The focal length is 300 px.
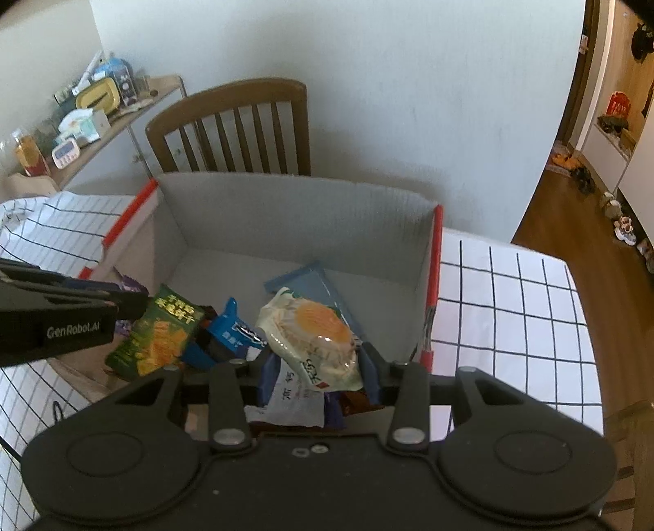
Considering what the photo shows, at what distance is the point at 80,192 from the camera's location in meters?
0.56

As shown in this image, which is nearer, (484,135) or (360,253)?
(360,253)

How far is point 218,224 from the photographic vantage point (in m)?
0.30

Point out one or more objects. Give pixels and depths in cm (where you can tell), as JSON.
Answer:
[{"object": "red-edged cardboard box", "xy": [286, 213], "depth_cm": 26.8}, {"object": "clear bun packet", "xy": [314, 335]}, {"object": "green cracker packet", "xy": [159, 335], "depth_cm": 20.5}]

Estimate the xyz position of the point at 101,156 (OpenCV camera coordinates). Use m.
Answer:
(-0.572, -0.320, 0.596)

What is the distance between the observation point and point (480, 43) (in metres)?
0.56

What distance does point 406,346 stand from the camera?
0.848ft

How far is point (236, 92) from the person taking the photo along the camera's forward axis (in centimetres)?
68.2

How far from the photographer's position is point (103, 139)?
0.60 meters

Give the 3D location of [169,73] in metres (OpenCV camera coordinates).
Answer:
(-0.538, -0.728, 0.801)

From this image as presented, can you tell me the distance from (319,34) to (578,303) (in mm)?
879

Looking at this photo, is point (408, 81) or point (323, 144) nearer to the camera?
point (408, 81)

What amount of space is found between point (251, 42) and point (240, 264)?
80.1 centimetres

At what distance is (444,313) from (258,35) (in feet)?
2.98

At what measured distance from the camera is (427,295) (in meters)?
0.17

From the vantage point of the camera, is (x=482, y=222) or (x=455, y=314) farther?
(x=482, y=222)

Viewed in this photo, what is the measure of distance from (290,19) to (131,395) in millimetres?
949

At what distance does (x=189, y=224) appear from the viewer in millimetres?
314
